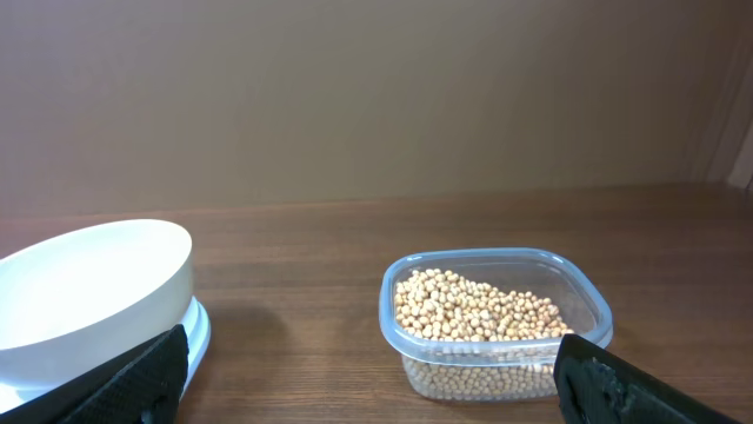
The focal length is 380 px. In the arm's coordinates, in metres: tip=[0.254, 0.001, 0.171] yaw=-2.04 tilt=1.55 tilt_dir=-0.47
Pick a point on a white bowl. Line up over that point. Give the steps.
White bowl: at (98, 284)
Spot straight below the gripper: below the picture
Gap right in the picture: about -0.275 m
Gap up in the picture: about 0.225 m
Picture right, in the arm's axes = (cos(yaw), sin(yaw)) = (cos(-2.04), sin(-2.04)) = (-0.452, -0.892)
Picture up, in the arm's axes = (-sin(yaw), cos(yaw)) = (0.892, -0.452)
Move = gap right * picture right + gap up * picture up = -0.275 * (-0.452, -0.892) + 0.225 * (0.892, -0.452) = (0.325, 0.144) m
New position = tip + move = (0.254, 0.001) + (0.325, 0.144) = (0.579, 0.145) m
Length of the move = sqrt(0.325^2 + 0.144^2) = 0.355 m
Lined up already (within 0.02 m)? 0.355 >= 0.02, so no
